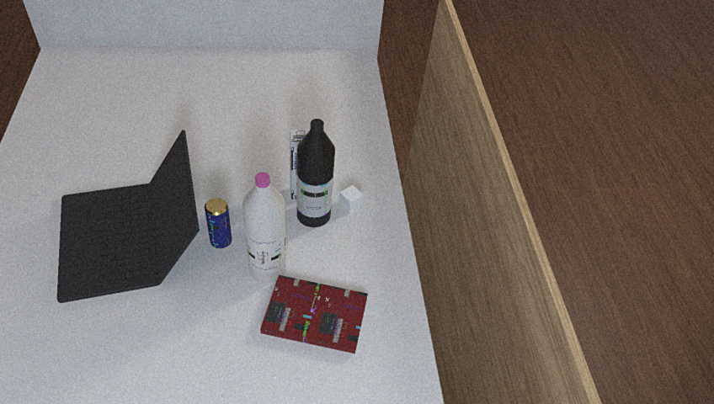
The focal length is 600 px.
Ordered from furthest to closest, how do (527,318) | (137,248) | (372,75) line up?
(372,75)
(137,248)
(527,318)

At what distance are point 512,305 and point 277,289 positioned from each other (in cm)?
54.2

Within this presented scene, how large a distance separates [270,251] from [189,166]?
286 millimetres

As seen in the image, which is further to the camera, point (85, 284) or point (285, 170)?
point (285, 170)

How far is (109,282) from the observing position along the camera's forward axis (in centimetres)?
136.1

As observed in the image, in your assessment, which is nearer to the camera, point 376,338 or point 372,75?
point 376,338

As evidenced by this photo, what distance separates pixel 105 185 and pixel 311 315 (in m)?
0.67

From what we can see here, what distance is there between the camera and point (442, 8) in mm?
1942

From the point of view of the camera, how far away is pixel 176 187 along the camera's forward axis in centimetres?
141.3

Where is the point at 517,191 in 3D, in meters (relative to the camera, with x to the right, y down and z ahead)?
(0.364, -0.024, 1.367)

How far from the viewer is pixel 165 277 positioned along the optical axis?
1.36 m

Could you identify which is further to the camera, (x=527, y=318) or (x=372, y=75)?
(x=372, y=75)

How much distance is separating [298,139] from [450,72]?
2.131 ft

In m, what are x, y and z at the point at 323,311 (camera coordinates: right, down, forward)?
(-0.074, 0.245, 1.343)

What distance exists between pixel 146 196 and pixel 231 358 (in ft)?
1.68

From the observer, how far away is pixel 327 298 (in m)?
1.37

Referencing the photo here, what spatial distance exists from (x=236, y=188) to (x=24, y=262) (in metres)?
0.52

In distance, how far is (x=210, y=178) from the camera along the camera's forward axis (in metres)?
1.61

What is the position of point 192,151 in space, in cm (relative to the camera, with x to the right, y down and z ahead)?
(-45.8, -13.9, 167.4)

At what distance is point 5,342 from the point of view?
1.26 metres

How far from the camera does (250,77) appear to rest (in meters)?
1.92

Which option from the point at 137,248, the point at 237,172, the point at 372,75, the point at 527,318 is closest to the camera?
the point at 527,318

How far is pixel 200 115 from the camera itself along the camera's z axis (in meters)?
1.78
